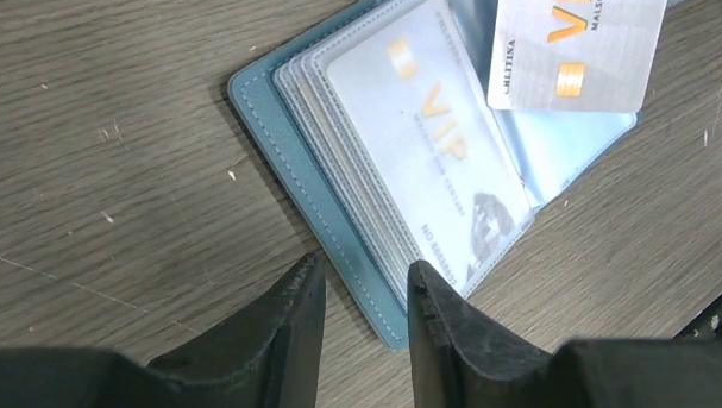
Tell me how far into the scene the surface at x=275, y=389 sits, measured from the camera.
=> Close to 73 mm.
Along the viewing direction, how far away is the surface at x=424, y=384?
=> Approximately 94 mm.
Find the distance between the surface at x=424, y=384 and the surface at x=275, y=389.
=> That's roughly 33 mm.
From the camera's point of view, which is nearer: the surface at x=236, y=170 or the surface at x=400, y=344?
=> The surface at x=236, y=170 is nearer.
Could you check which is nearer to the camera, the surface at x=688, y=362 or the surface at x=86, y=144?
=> The surface at x=688, y=362 is nearer the lens.
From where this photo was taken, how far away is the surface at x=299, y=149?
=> The camera is 150 mm from the surface at x=299, y=149.
